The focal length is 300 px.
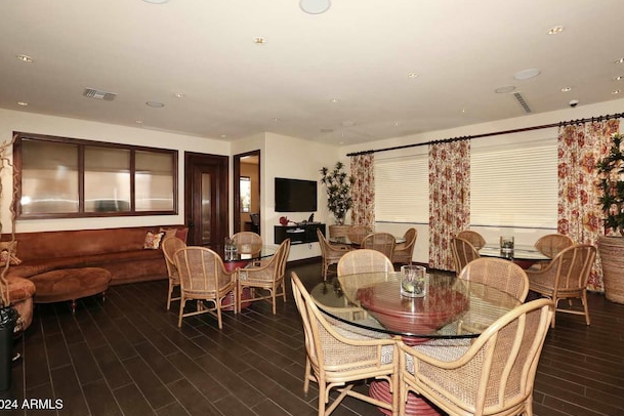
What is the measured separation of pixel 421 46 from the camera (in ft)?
9.74

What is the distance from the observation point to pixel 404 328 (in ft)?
5.44

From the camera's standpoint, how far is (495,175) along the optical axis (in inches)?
223

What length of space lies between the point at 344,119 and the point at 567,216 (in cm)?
404

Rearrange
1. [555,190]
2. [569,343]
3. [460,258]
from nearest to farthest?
[569,343] < [460,258] < [555,190]

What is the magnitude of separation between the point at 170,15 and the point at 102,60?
1.33 m

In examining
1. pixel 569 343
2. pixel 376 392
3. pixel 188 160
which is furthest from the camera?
pixel 188 160

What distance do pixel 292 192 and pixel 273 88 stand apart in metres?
3.20

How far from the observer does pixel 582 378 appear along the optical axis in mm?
2378

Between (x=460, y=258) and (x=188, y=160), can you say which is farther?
(x=188, y=160)

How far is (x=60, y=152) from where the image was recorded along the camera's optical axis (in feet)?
18.2

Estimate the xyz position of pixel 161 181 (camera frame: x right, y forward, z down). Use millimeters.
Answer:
(-3304, 6667, -577)

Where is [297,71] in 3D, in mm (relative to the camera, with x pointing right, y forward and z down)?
(-164, 3511, -1602)

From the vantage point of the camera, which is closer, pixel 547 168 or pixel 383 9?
pixel 383 9

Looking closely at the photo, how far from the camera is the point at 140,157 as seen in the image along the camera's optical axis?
251 inches

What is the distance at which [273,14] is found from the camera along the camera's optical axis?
8.18ft

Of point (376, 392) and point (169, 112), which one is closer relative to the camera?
point (376, 392)

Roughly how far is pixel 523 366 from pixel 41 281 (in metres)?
5.06

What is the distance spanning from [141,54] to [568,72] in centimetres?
485

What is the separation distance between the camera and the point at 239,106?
15.6ft

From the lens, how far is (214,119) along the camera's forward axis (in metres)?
5.55

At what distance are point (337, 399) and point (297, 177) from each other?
5.51 m

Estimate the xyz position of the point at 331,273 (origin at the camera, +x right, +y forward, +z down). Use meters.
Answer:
(0.40, 6.16, 1.33)
